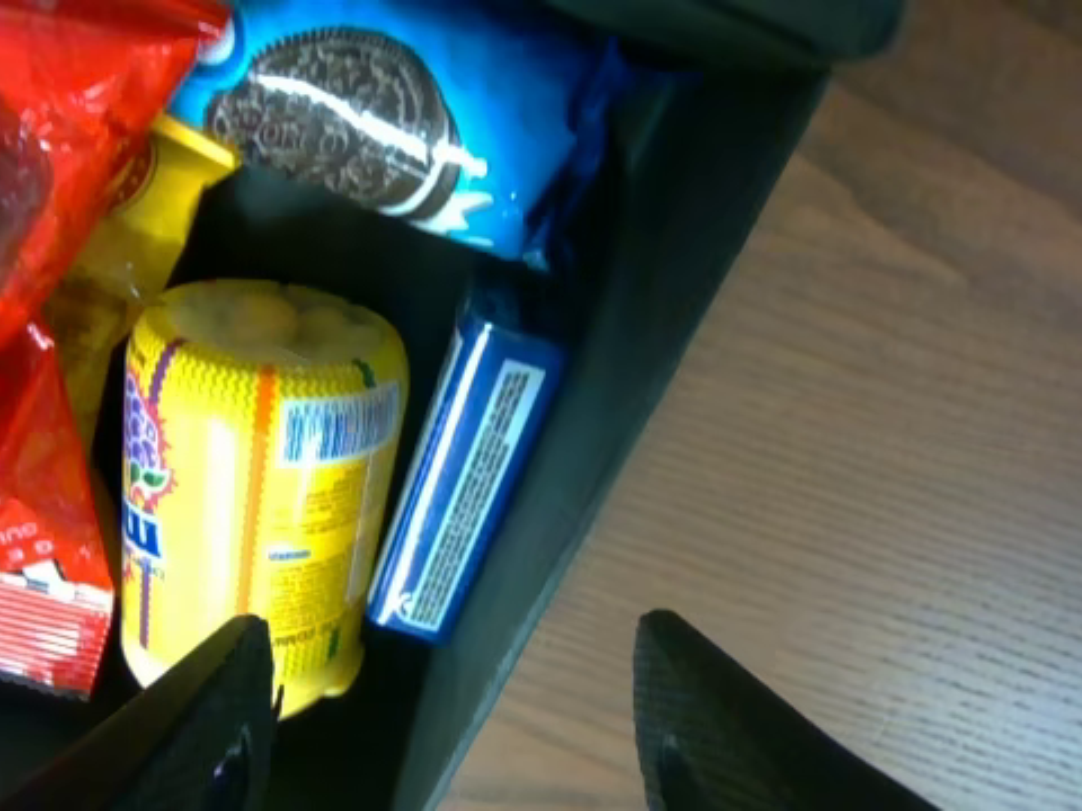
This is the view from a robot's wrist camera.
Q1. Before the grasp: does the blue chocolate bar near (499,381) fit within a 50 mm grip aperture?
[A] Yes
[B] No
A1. A

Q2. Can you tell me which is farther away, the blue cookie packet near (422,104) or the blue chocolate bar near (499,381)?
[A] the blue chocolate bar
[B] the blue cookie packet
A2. A

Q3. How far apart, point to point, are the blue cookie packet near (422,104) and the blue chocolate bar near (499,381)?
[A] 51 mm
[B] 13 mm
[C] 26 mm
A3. A

